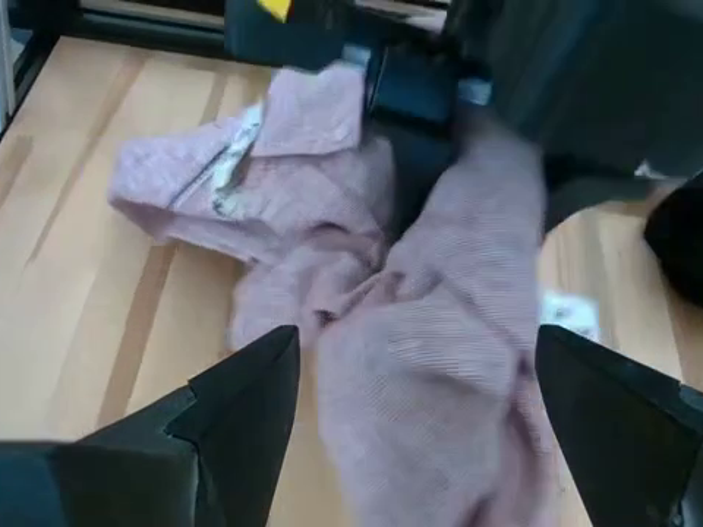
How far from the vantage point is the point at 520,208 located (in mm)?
152

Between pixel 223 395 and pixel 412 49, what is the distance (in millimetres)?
108

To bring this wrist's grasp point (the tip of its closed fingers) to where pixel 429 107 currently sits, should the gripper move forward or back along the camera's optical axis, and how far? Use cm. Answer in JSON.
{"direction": "forward", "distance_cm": 3.2}

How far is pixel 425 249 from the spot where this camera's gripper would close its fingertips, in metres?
0.055

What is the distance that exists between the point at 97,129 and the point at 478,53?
321 millimetres

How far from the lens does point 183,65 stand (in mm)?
399

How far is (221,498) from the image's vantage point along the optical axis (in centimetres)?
6.7

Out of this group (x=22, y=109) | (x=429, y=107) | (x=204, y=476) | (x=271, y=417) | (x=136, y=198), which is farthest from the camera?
(x=22, y=109)

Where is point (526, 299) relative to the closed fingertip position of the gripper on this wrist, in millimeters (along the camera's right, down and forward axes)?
(41, -8, 41)

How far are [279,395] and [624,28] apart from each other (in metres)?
0.091

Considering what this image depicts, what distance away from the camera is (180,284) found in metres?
0.307

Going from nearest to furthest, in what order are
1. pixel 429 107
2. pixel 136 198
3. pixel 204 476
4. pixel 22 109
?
pixel 204 476 < pixel 429 107 < pixel 136 198 < pixel 22 109

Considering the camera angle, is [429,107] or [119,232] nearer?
[429,107]

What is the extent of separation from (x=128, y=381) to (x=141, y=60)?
0.268 metres

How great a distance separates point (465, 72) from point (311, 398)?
20.5cm

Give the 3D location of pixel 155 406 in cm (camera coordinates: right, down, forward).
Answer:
(-2.8, 2.1, 6.9)

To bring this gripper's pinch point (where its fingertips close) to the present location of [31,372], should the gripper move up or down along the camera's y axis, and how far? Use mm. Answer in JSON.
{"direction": "down", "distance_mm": 43}

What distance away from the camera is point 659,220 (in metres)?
0.350

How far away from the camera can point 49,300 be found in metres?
0.294

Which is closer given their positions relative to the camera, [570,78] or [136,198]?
[570,78]

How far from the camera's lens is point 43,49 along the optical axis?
1.271ft

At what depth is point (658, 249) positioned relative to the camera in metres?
0.349

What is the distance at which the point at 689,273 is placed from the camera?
0.323m

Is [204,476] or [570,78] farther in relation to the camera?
[570,78]

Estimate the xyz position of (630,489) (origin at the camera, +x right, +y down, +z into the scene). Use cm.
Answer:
(4.3, 3.5, 7.0)

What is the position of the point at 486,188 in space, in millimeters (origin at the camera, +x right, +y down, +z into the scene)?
(44, -25, 153)

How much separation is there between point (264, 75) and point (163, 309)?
0.217 metres
